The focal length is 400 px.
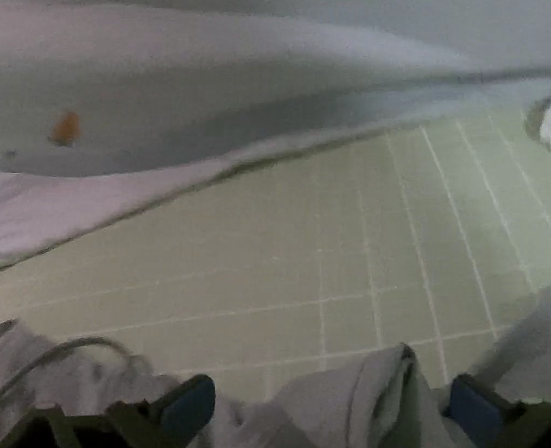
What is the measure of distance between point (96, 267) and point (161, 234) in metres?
0.084

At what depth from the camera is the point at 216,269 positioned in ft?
1.121

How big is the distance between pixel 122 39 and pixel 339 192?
247 millimetres

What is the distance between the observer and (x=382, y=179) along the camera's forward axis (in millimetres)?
360

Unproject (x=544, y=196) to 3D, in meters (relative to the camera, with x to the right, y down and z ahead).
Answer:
(0.220, -0.029, 0.287)

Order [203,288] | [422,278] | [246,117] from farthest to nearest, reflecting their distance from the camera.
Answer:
[246,117]
[203,288]
[422,278]

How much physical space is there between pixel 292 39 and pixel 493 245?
24.1 cm

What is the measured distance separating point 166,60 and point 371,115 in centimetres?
20.9

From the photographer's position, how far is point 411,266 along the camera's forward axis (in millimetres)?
284

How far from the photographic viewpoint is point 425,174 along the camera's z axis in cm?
34.8

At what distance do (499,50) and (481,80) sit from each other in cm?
3.9

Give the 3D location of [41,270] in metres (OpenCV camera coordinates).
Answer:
(-0.296, 0.047, 0.453)

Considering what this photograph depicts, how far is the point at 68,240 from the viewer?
47.1 centimetres

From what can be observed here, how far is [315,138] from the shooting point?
0.418 meters

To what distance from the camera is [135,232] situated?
16.63 inches

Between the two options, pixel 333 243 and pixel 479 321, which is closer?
pixel 479 321

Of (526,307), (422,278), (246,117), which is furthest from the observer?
(246,117)

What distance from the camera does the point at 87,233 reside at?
464 mm

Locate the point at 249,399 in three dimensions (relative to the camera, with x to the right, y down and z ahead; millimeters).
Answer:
(-19, 111, 247)

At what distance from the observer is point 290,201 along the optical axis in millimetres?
374

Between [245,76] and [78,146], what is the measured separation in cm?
20.5

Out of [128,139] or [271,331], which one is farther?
[128,139]

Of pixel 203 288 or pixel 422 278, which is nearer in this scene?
pixel 422 278
